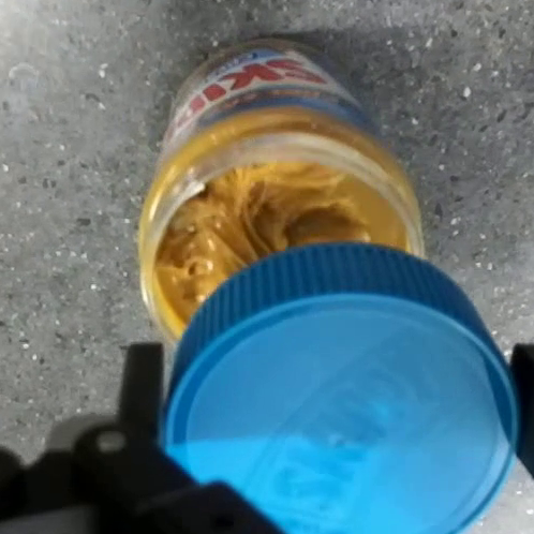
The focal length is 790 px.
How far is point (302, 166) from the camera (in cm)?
20.0
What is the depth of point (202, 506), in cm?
9.7
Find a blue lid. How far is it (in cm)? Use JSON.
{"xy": [341, 391], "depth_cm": 16.1}
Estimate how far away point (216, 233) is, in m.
0.204
